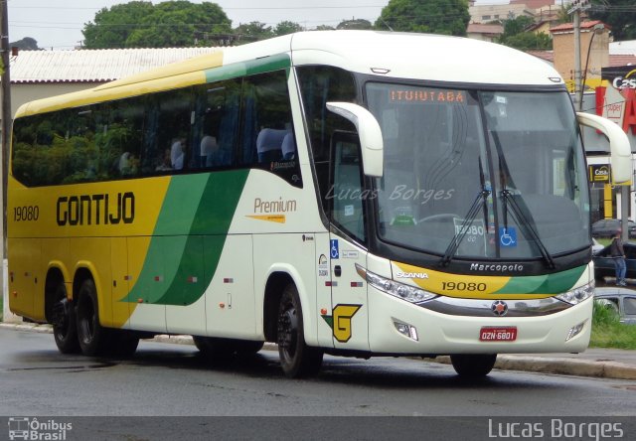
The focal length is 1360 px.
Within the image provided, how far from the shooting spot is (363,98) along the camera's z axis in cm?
1315

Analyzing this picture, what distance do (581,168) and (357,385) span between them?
10.4 feet

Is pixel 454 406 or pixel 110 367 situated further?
pixel 110 367

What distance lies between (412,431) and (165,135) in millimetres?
8487

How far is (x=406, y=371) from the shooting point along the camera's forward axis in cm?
1588

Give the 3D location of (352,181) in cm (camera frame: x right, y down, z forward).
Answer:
(34, -38, 1332)

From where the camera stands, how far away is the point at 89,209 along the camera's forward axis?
63.8ft

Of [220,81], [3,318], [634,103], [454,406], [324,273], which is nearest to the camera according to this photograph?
[454,406]

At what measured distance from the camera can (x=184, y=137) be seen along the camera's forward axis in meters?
16.9

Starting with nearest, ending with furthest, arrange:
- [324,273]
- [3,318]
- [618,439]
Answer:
[618,439] → [324,273] → [3,318]

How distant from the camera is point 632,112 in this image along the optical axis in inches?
2384

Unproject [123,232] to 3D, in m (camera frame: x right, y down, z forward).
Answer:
(-2.64, 0.17, 18.44)

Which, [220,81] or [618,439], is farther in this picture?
[220,81]

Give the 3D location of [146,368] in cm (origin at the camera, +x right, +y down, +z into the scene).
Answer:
(-207, 180, 1642)

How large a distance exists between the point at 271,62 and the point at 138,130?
12.9 feet

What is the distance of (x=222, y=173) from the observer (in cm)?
1584

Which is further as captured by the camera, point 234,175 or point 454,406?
point 234,175

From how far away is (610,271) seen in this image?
39562 millimetres

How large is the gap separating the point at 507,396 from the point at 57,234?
9.95m

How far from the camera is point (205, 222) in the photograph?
16.3 metres

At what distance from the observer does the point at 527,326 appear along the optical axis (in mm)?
13000

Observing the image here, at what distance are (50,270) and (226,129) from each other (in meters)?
5.96

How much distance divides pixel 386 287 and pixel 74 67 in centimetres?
4085
